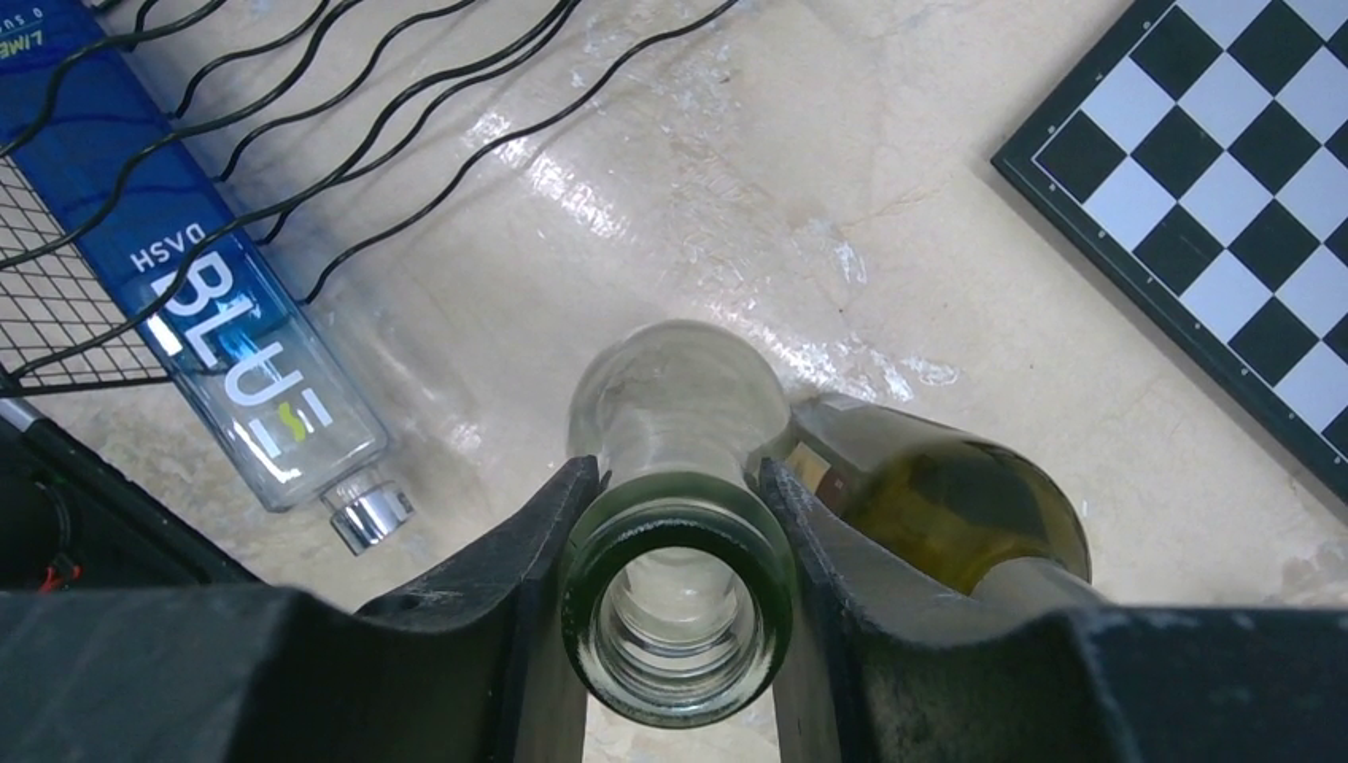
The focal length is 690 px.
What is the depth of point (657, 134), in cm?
37.1
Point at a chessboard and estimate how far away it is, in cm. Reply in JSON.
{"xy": [1177, 158], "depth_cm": 35.4}
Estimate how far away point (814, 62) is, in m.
0.37
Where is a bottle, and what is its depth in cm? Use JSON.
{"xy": [681, 560], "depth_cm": 9.6}
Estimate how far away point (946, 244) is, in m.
0.38
